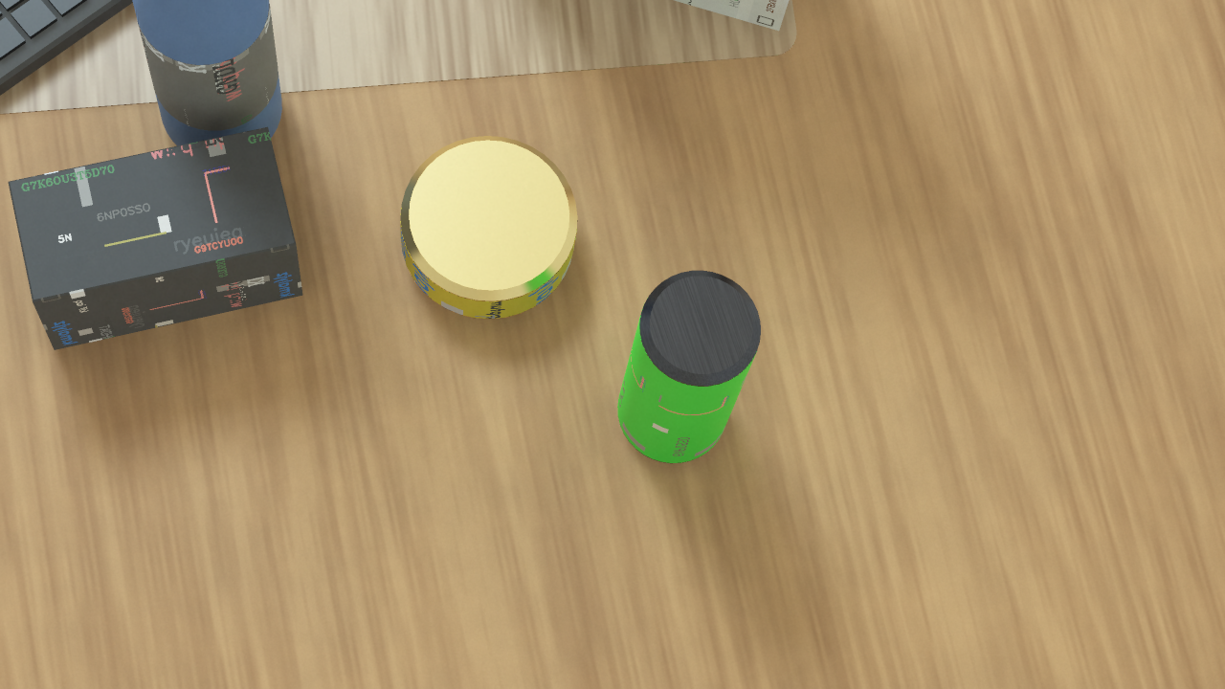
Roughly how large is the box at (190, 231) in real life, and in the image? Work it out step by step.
Actual size ~ 12.0 cm
Endpoints: (26, 266), (287, 211)
Size in the image = sqrt((287 - 26)**2 + (266 - 211)**2) = 267 px
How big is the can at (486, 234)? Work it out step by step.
Actual size ~ 8.8 cm
Endpoints: (481, 317), (494, 137)
Size in the image = sqrt((494 - 481)**2 + (317 - 137)**2) = 180 px
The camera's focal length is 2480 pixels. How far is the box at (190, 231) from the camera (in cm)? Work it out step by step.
Distance = focal length * actual size / size in the image = 2480 * 12.0 / 267 = 111.5 cm
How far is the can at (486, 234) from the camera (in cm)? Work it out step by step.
Distance = focal length * actual size / size in the image = 2480 * 8.8 / 180 = 121.2 cm
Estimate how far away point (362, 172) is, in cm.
122.8
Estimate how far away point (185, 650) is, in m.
1.15
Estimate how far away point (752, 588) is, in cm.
117.7
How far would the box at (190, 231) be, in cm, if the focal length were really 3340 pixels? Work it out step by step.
Distance = focal length * actual size / size in the image = 3340 * 12.0 / 267 = 150.1 cm
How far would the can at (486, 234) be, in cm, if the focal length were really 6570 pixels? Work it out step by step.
Distance = focal length * actual size / size in the image = 6570 * 8.8 / 180 = 321.2 cm
